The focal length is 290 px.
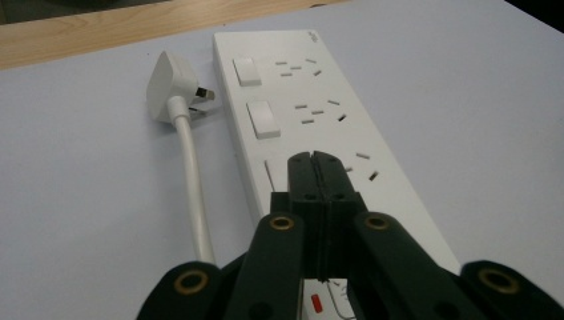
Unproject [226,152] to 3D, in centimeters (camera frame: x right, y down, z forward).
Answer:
(-3.6, -0.5, 18.5)

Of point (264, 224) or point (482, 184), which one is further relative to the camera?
point (482, 184)

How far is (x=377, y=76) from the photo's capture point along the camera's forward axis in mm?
256

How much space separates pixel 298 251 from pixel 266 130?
107 millimetres

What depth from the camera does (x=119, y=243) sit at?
143 millimetres

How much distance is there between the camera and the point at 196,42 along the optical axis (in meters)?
0.248

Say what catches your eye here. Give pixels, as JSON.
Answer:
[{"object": "cable", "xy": [193, 194]}]

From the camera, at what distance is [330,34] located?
28.7 cm

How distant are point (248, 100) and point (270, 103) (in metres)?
0.014

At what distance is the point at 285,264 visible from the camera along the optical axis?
0.058 m

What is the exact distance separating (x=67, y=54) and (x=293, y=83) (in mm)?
202

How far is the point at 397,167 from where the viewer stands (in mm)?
166

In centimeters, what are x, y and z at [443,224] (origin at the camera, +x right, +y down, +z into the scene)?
(9.9, 3.9, 17.6)

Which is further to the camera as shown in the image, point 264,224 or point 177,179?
point 177,179

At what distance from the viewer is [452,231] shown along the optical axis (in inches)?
6.85

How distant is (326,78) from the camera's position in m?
0.203

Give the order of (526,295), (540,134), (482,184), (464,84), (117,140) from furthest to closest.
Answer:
(464,84) > (540,134) > (482,184) > (117,140) > (526,295)
